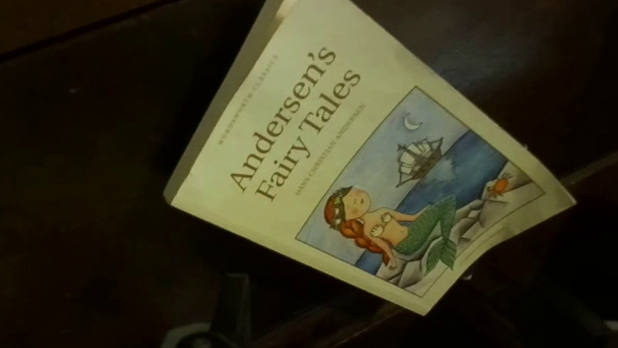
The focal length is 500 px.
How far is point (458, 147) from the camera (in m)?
0.277
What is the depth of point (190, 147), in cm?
25.4
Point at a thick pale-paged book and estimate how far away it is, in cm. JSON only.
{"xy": [349, 165], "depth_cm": 26.6}
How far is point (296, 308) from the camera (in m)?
0.365
